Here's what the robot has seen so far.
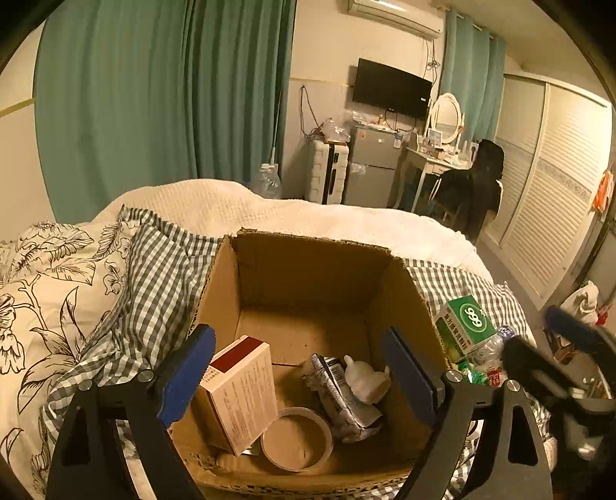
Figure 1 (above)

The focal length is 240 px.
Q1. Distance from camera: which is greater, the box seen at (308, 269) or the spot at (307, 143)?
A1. the spot at (307, 143)

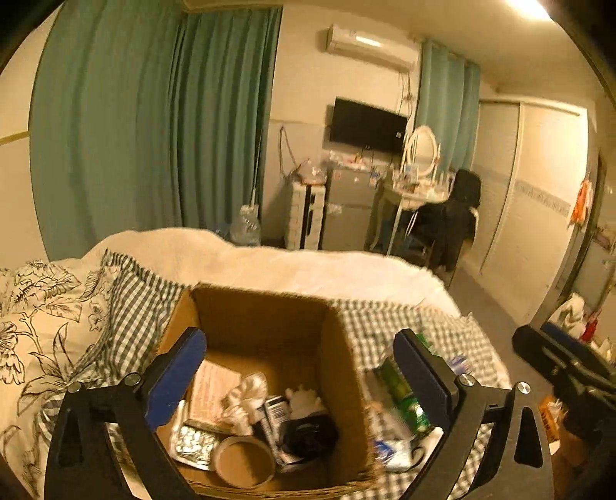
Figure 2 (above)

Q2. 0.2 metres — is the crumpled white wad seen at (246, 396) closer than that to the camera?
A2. no

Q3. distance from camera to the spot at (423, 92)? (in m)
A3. 1.663 metres

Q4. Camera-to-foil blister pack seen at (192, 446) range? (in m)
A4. 0.215 metres

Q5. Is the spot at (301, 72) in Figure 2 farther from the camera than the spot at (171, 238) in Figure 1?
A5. yes

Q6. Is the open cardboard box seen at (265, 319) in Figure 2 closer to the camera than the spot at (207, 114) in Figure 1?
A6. yes

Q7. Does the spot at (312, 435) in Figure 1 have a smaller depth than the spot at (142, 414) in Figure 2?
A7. no

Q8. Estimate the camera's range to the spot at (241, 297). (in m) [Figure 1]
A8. 0.359 metres

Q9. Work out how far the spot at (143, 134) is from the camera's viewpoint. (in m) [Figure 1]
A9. 1.120 metres

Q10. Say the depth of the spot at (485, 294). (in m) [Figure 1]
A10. 0.408 metres

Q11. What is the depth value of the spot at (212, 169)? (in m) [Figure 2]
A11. 2.009 metres

